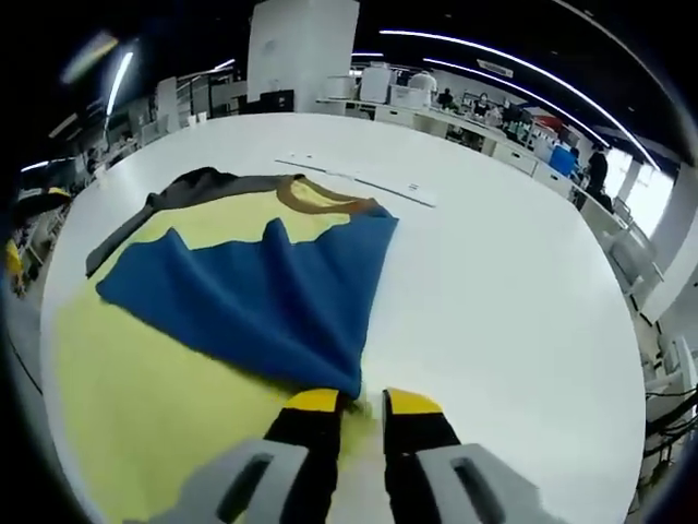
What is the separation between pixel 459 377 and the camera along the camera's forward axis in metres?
0.14

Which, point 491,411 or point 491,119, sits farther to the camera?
point 491,119

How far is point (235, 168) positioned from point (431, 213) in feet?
1.13

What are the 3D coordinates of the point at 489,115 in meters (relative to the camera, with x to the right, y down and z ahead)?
(2.945, -3.765, 3.565)

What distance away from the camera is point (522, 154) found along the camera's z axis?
54.14 inches

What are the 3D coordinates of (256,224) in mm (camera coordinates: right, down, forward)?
(-107, -59, 218)

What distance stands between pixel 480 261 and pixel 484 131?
236.8 cm

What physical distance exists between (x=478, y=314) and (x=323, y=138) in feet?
1.74

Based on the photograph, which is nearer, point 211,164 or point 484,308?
point 484,308

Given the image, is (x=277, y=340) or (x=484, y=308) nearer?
(x=277, y=340)

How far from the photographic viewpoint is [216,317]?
0.14 meters

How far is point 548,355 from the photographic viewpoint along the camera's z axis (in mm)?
146

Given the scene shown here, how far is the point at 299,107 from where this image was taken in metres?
1.96

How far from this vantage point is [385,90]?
1.62m

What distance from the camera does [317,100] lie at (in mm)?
1952

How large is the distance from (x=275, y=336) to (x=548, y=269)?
323 mm

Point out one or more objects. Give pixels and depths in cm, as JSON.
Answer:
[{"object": "pale strip marking", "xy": [360, 180], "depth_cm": 31.5}]

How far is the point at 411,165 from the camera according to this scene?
392 millimetres
